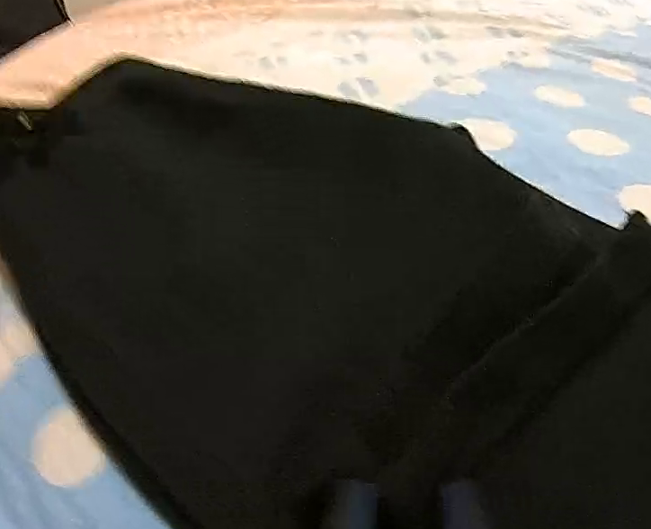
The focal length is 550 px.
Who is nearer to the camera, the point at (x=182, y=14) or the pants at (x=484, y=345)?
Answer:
the pants at (x=484, y=345)
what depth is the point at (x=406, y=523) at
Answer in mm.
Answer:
roughly 112 mm
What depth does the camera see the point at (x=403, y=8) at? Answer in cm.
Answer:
roughly 43.4 cm
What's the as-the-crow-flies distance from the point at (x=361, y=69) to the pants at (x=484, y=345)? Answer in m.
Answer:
roughly 0.246 m
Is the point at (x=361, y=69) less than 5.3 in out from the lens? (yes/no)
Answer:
no
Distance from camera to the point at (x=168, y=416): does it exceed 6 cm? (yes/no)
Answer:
yes
